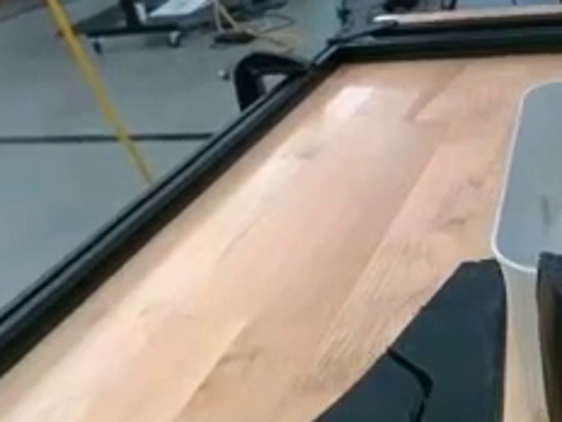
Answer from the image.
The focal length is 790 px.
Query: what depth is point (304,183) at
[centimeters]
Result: Roughly 57.3 centimeters from the viewpoint.
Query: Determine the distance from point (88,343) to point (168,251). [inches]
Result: Looks like 3.6 inches.
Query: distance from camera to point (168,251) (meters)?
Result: Depth: 0.528 meters.
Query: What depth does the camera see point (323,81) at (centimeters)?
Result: The camera is 76.8 centimeters from point (323,81).
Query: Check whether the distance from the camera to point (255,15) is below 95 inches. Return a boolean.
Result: false
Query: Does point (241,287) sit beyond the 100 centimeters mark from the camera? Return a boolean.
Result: false
